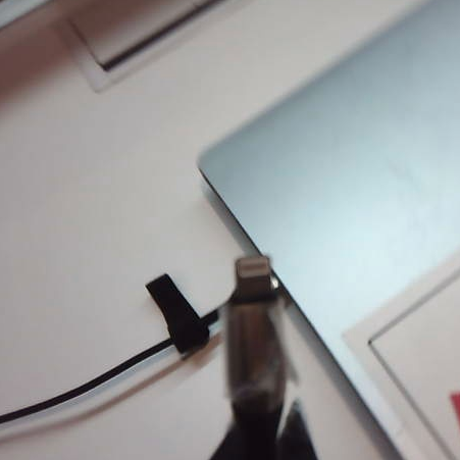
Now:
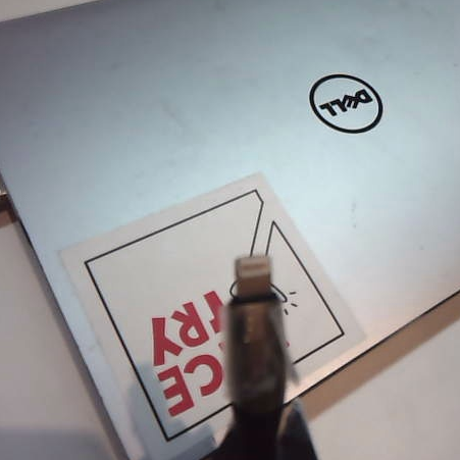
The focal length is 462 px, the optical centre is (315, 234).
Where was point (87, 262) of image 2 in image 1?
[370, 341]
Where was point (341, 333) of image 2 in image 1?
out of view
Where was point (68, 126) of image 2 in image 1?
[313, 211]
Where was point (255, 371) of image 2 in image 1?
on the gripper
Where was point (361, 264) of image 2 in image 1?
out of view
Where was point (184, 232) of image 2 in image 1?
[451, 293]
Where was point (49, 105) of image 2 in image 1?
[291, 195]
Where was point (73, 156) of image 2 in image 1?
[326, 238]
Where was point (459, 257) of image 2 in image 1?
out of view
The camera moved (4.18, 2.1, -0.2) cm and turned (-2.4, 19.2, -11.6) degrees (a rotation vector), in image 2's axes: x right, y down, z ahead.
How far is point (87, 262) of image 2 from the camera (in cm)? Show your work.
Same point in image 1: (370, 341)
Lens distortion: small
Without the rotation = (370, 341) rotated by (2.4, -19.2, 11.6) degrees = (193, 316)
Parallax in x = 193 - 87 = 106 px
Pixels from centre = 193 - 315 = -122 px
Depth = (focal length · move right - pixels from centre · move ahead) / parallax = (462 · 4.18 - (-122) · (-0.2)) / 106 = (1931.16 - 24.4) / 106 = 1906.76 / 106 = 18.0 cm
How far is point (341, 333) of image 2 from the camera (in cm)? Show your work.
Same point in image 1: out of view, so can't triangulate
Estimated depth ≈ 19.1 cm
